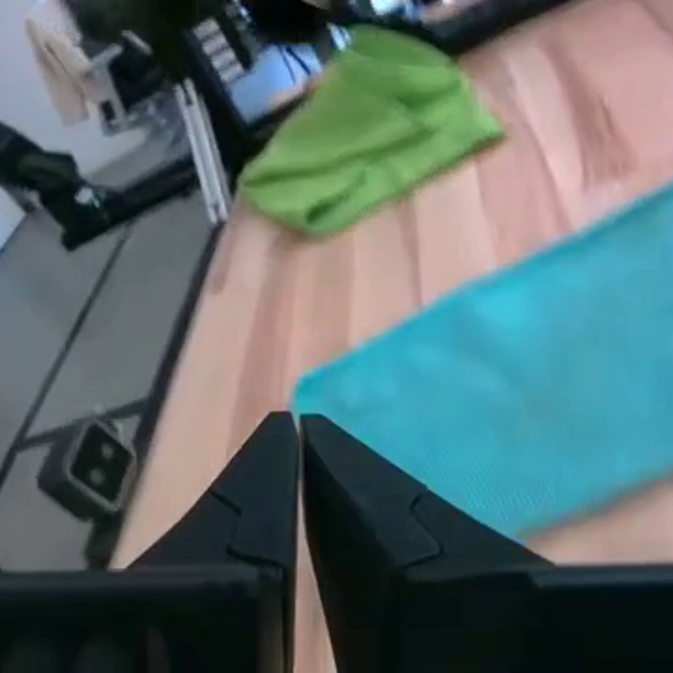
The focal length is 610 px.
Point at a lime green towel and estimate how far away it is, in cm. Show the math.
Location: (391, 122)
Endpoints: (245, 193), (452, 66)
Size in the image = sqrt((452 - 245)^2 + (193 - 66)^2) = 243 px
True size ≈ 20.9 cm
Distance from the camera = focal length * true size / size in the image = 610 * 20.9 / 243 = 52.5 cm
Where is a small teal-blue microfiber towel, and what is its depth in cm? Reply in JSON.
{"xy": [589, 371], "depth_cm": 26.5}
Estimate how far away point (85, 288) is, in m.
3.17
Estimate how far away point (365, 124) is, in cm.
51.7
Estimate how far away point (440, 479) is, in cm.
26.7
